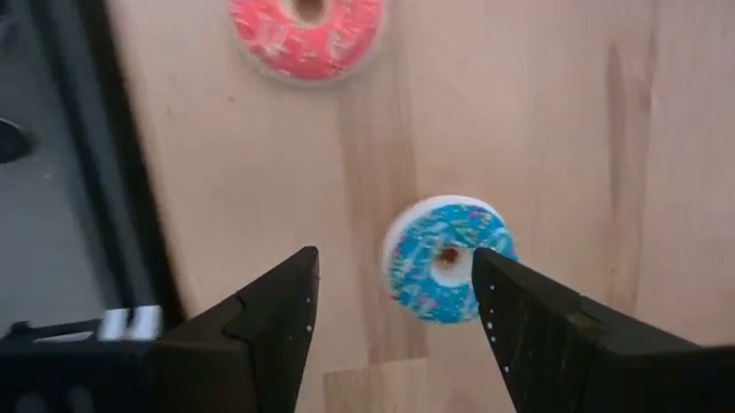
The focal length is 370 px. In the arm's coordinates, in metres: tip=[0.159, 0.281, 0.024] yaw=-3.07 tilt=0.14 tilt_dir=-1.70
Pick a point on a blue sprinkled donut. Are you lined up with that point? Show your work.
Blue sprinkled donut: at (447, 260)
Going straight down, the gripper lands at: (398, 250)
Offset right in the picture ≈ 0.018 m
Offset up in the picture ≈ -0.005 m
Picture right, in the arm's axes = (cos(yaw), sin(yaw)) = (cos(-3.07), sin(-3.07)) = (-0.997, -0.072)
Picture up, in the arm's axes = (-sin(yaw), cos(yaw)) = (0.072, -0.997)
Move = offset right × picture right + offset up × picture up = 0.018 × (-0.997, -0.072) + (-0.005) × (0.072, -0.997) = (-0.018, 0.004) m
Target = tip + move = (0.159, 0.281) + (-0.018, 0.004) = (0.141, 0.285) m
Distance to move = √((-0.018)² + 0.004²) = 0.018 m
Lined up (within 0.02 m)? 0.018 < 0.02, so yes
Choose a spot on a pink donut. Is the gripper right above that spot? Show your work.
Pink donut: at (307, 33)
Going straight down, the gripper lands at: (398, 250)
Offset right in the picture ≈ -0.027 m
Offset up in the picture ≈ 0.067 m
Picture right, in the arm's axes = (cos(yaw), sin(yaw)) = (cos(-3.07), sin(-3.07)) = (-0.997, -0.072)
Picture up, in the arm's axes = (-sin(yaw), cos(yaw)) = (0.072, -0.997)
Move = offset right × picture right + offset up × picture up = -0.027 × (-0.997, -0.072) + 0.067 × (0.072, -0.997) = (0.032, -0.065) m
Target = tip + move = (0.159, 0.281) + (0.032, -0.065) = (0.191, 0.216) m
Distance to move = √(0.032² + (-0.065)²) = 0.072 m
Lined up (within 0.02 m)? 0.072 ≥ 0.02, so no
